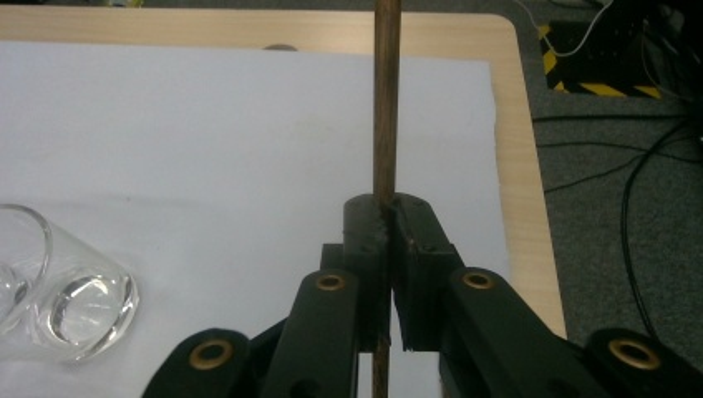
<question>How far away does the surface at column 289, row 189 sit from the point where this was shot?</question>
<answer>27.9 cm</answer>
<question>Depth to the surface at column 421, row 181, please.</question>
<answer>27.8 cm</answer>
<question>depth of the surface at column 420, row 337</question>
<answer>7.8 cm</answer>
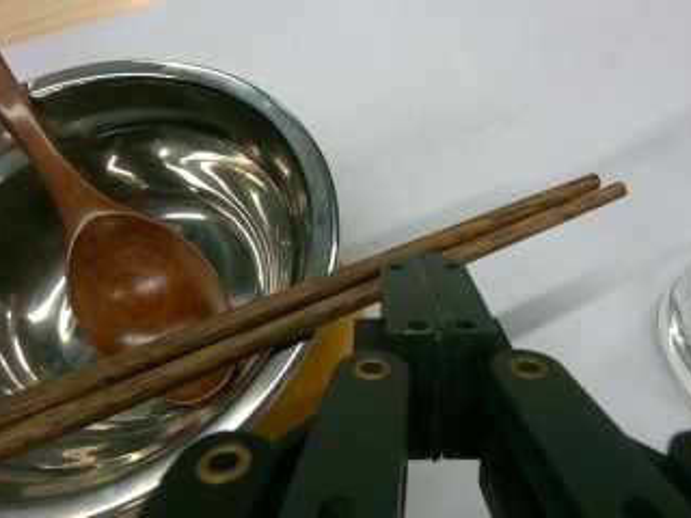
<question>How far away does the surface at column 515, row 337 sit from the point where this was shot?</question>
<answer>15.7 cm</answer>
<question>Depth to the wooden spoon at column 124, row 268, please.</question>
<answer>14.8 cm</answer>
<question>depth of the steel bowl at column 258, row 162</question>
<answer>15.5 cm</answer>
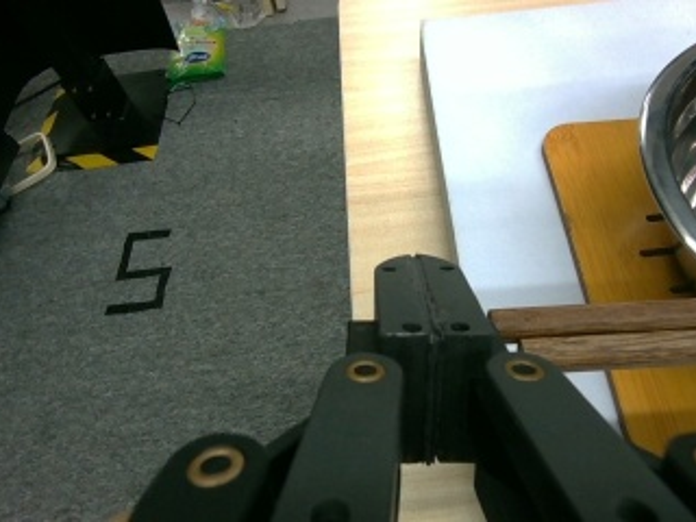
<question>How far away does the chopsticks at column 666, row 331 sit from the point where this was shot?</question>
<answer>9.4 cm</answer>
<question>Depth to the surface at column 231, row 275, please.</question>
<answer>98.9 cm</answer>
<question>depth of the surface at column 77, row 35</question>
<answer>112.7 cm</answer>
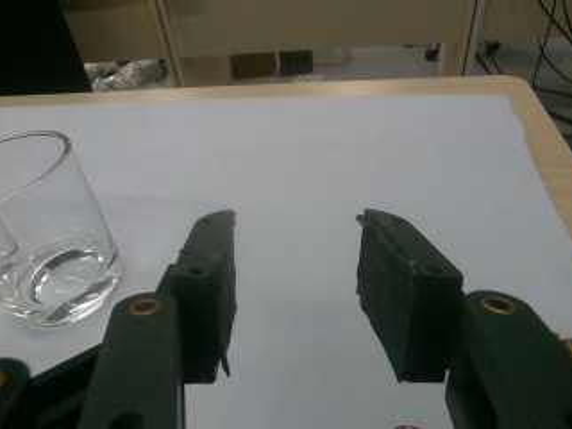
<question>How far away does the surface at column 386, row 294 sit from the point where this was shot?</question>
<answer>8.4 cm</answer>
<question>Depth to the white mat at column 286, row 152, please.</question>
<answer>31.6 cm</answer>
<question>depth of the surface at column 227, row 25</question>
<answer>157.7 cm</answer>
